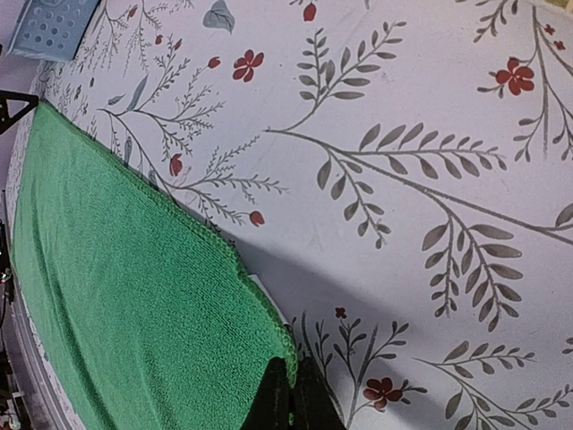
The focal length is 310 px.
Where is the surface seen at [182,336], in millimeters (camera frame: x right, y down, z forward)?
(-52, 60, 136)

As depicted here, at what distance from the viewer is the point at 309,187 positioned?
0.107m

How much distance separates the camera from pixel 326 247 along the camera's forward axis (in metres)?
0.103

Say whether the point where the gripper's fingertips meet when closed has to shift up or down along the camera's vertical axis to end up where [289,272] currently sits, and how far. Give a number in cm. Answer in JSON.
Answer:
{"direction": "up", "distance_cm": 3.1}

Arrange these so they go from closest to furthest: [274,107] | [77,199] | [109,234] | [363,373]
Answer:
[363,373] < [274,107] < [109,234] < [77,199]

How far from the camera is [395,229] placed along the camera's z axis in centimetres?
9.1

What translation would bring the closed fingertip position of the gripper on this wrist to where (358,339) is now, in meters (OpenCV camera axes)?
(0.022, -0.010, 0.002)

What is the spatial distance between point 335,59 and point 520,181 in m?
0.077

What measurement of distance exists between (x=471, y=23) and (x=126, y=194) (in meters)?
0.191

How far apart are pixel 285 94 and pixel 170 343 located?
0.132m

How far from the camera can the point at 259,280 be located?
11.6cm

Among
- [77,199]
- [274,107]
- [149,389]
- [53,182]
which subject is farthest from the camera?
[53,182]

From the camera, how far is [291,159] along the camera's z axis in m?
0.111

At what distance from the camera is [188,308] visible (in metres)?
0.134

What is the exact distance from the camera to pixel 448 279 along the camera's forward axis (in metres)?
0.082

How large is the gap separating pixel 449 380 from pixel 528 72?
0.101 m

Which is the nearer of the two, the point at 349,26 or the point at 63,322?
the point at 349,26

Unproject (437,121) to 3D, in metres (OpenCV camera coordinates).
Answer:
(0.047, -0.029, 0.085)

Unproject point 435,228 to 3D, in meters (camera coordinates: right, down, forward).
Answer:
(0.044, 0.005, 0.085)

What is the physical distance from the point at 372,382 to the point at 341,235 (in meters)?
0.053

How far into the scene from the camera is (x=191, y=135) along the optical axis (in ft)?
0.462

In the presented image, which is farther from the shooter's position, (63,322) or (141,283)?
(63,322)

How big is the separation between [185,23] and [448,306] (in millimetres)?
194

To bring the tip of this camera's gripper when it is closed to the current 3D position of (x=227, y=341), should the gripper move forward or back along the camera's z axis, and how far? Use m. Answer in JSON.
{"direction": "forward", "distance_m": 0.027}

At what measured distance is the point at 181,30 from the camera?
155 mm

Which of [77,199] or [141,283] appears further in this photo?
[77,199]

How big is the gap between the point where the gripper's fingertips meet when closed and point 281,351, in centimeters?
1.3
